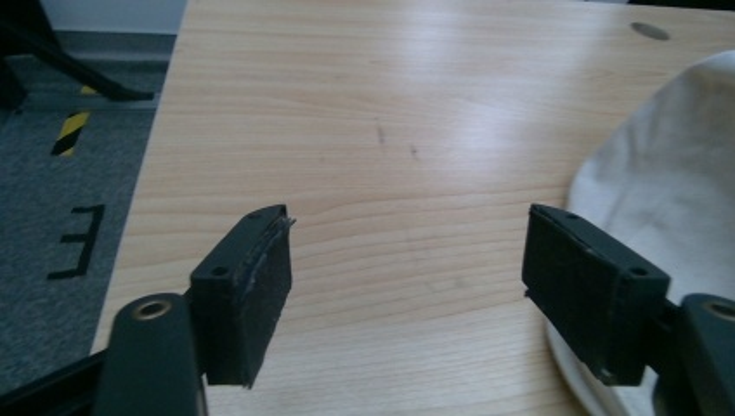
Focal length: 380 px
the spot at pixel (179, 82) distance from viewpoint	27.6 centimetres
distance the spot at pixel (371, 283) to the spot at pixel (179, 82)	21.1 centimetres
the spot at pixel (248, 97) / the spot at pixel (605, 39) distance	42.1 centimetres
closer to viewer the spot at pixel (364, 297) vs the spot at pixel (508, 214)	the spot at pixel (364, 297)
